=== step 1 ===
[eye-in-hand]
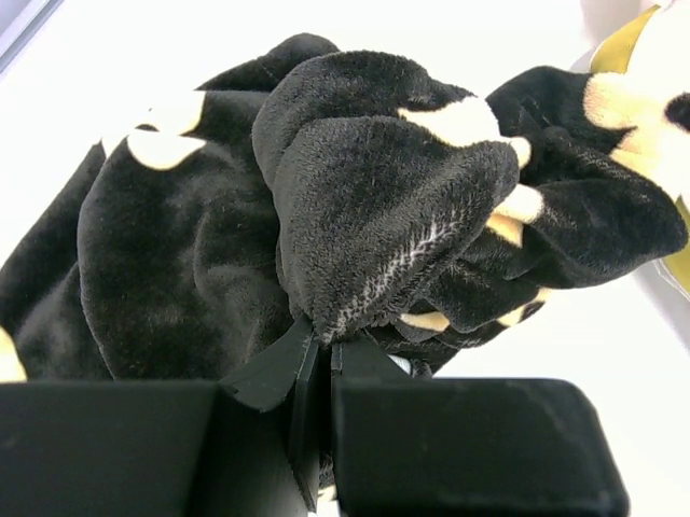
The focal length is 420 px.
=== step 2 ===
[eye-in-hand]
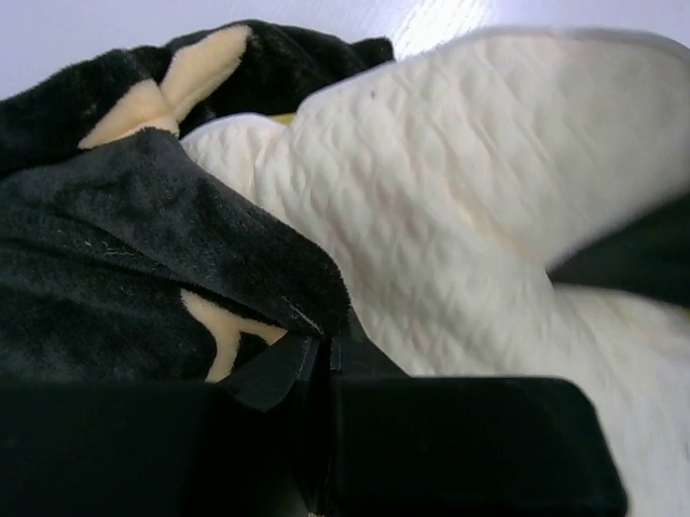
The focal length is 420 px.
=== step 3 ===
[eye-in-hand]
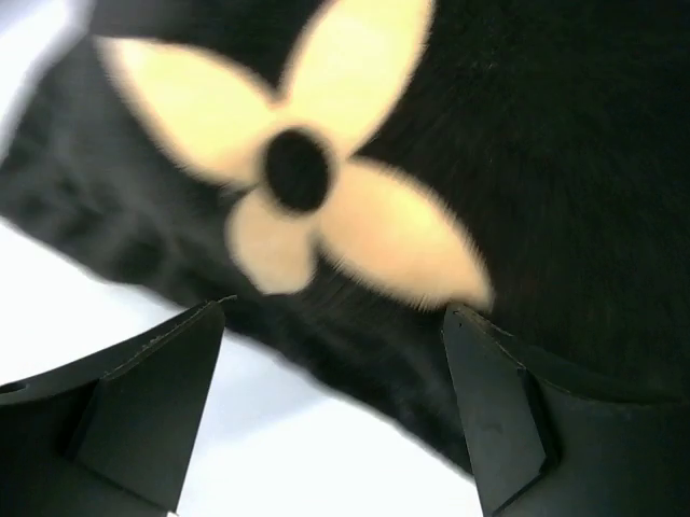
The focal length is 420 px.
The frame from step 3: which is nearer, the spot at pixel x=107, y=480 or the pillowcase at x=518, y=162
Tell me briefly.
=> Closer: the spot at pixel x=107, y=480
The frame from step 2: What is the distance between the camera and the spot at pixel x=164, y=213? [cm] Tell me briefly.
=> I'd say 15.5 cm.
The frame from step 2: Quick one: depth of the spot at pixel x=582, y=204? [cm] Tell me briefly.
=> 15.4 cm or so.
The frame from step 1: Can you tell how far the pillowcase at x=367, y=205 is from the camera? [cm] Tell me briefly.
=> Roughly 12.6 cm from the viewpoint.
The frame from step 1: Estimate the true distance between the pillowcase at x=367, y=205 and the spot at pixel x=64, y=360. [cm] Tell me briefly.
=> Roughly 27.5 cm.
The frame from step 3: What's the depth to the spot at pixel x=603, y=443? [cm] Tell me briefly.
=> The depth is 5.7 cm.
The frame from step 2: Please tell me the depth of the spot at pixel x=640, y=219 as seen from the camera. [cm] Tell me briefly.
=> I'd estimate 14.5 cm.
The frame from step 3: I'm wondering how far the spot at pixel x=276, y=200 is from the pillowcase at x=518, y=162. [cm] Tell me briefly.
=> roughly 8.3 cm
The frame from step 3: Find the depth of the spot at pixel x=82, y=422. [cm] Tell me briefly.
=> Maybe 7.4 cm.
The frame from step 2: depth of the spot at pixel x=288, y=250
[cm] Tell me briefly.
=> The depth is 14.5 cm.
